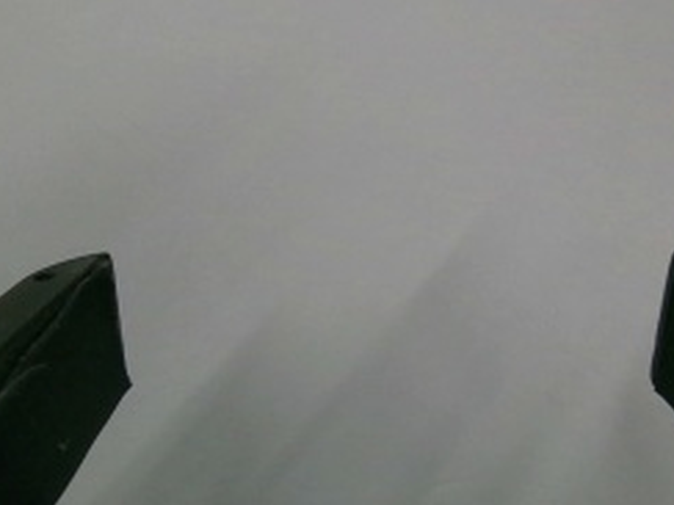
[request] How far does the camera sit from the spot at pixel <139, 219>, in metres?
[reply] 0.152
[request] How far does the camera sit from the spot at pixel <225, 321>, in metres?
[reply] 0.141
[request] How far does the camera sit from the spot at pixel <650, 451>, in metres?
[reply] 0.134
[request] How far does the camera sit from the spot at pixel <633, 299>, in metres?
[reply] 0.150
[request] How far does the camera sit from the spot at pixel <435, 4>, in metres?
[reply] 0.194
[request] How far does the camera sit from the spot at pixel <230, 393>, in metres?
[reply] 0.134
